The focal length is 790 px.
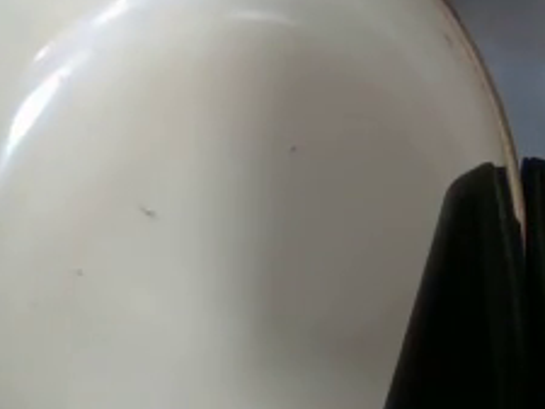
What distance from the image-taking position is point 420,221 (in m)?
0.155

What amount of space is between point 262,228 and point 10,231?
0.060 m

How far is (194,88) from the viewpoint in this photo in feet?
0.602

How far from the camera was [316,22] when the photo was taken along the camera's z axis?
0.166m

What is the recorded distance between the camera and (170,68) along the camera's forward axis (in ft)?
0.609

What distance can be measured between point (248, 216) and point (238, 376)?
3.5 centimetres

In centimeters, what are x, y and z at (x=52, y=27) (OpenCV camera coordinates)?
(-4.7, -3.9, 19.0)

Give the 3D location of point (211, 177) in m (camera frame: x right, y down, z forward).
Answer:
(-0.012, -0.006, 0.182)

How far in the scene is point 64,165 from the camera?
195 mm

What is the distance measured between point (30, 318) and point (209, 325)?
42 mm

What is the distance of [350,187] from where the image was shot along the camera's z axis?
165 mm

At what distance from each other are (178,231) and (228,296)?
1.9cm

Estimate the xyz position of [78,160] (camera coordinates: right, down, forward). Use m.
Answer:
(-0.042, -0.010, 0.194)

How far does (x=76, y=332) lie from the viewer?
7.55 inches

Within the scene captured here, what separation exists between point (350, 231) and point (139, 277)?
5.2 centimetres

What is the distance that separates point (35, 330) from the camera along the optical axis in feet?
0.638

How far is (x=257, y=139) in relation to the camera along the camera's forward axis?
177mm

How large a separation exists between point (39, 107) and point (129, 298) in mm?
48
